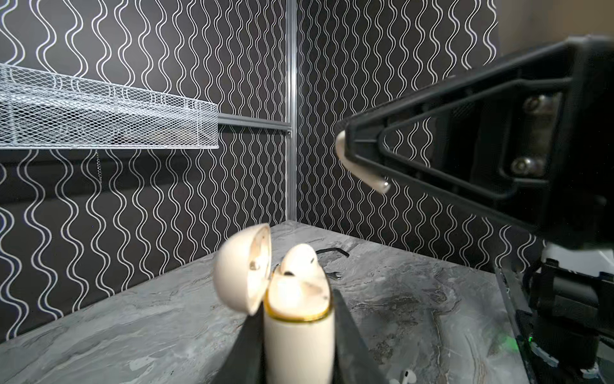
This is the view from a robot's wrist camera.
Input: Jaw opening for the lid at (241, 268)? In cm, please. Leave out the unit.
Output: 2.1
